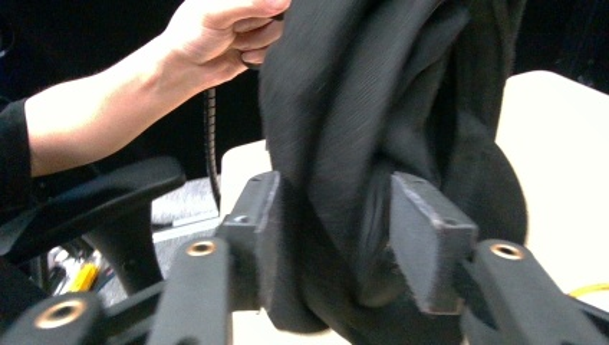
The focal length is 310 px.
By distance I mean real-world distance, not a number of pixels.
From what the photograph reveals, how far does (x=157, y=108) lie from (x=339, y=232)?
25.2 centimetres

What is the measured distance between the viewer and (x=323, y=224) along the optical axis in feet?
0.44

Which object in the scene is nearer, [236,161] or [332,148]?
[332,148]

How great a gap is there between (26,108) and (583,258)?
59.6 cm

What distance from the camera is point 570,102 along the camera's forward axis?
0.47 metres

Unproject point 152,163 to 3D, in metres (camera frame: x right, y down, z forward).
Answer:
(-0.238, -0.014, 0.491)

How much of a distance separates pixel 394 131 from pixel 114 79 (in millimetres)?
288

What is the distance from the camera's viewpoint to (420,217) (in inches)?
3.12

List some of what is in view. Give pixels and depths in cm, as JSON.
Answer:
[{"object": "cap", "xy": [359, 187], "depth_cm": 12.6}]

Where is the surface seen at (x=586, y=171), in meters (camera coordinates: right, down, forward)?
(0.327, -0.001, 0.358)

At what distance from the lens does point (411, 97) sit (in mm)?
124

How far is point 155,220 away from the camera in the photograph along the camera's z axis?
1.45 meters

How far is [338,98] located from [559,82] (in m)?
0.57

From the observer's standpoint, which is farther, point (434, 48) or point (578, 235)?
point (578, 235)

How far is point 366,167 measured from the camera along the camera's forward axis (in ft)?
0.41

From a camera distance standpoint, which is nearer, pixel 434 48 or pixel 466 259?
pixel 466 259

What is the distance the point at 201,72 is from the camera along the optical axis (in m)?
0.27

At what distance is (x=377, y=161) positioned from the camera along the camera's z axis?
0.13 meters
